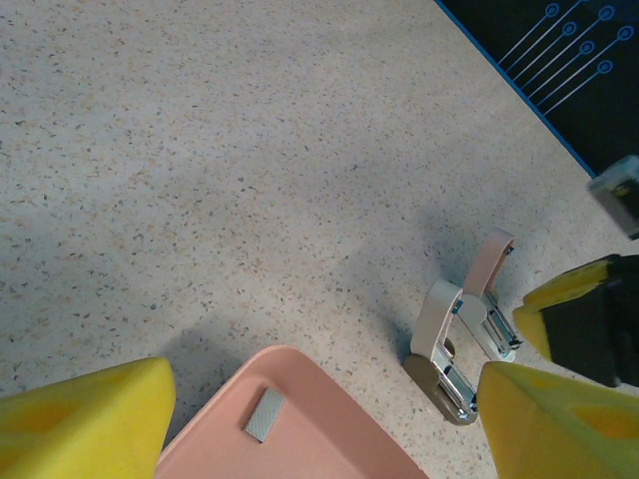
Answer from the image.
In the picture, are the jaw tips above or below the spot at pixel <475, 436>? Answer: above
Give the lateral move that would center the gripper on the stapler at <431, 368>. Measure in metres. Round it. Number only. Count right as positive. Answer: 0.07
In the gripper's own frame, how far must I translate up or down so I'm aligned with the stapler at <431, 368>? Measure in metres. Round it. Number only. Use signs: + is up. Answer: -0.12
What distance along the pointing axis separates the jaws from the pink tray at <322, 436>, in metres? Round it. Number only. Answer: 0.08
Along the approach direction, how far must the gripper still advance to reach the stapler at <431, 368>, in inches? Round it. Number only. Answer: 5
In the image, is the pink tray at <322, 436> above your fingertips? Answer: no
